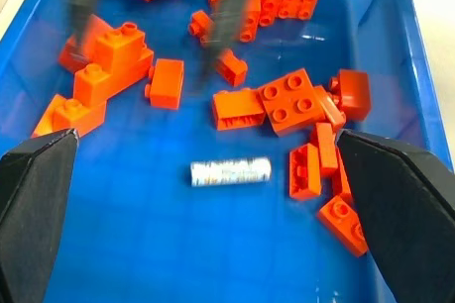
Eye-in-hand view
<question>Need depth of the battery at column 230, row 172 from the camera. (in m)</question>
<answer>0.212 m</answer>
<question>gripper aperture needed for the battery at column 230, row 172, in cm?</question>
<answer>1.3 cm</answer>
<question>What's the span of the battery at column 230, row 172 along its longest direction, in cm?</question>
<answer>4.4 cm</answer>
